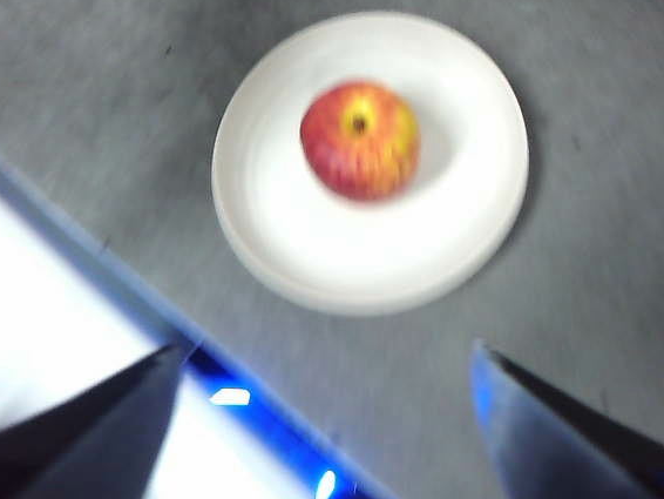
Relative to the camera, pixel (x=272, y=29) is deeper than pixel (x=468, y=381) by 7cm.
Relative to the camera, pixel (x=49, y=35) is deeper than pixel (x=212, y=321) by 7cm.
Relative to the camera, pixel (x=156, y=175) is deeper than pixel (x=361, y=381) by 5cm.
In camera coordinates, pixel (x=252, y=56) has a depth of 39cm.
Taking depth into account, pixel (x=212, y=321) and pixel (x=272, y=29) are 22cm apart.
